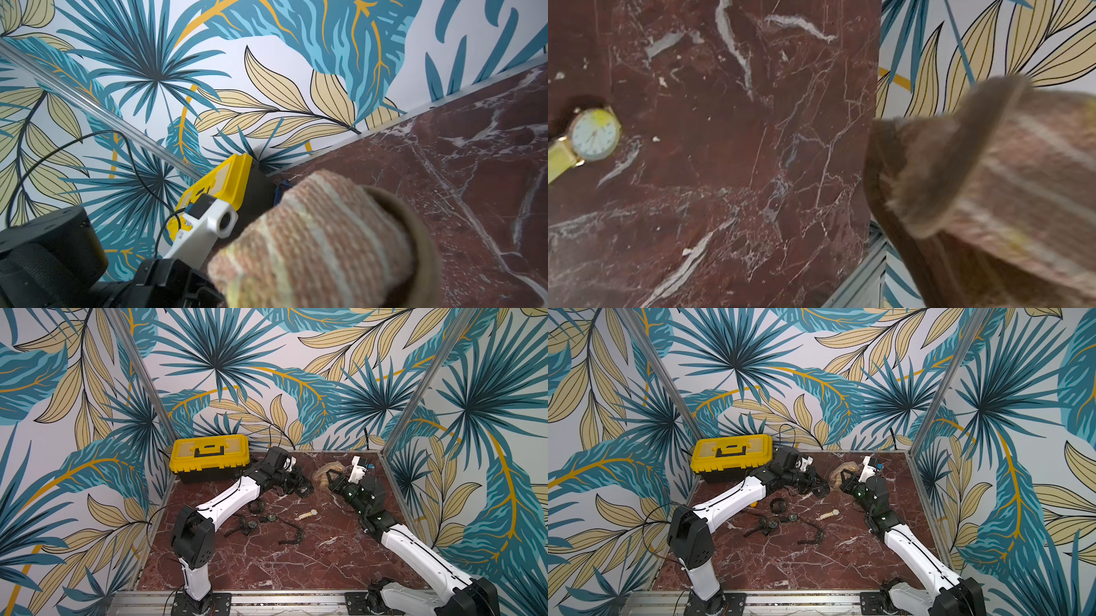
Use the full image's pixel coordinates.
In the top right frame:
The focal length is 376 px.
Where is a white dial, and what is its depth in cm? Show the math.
Location: (596, 132)
Endpoints: (583, 111), (606, 157)
Apparent size = sqrt((606 - 583)^2 + (157 - 111)^2) = 51 px
Actual size: about 3.1 cm
Distance = focal length * actual size / apparent size = 376 * 3.1 / 51 = 22.9 cm
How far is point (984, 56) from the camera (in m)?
0.57
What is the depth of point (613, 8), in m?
0.24
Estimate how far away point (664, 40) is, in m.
0.28
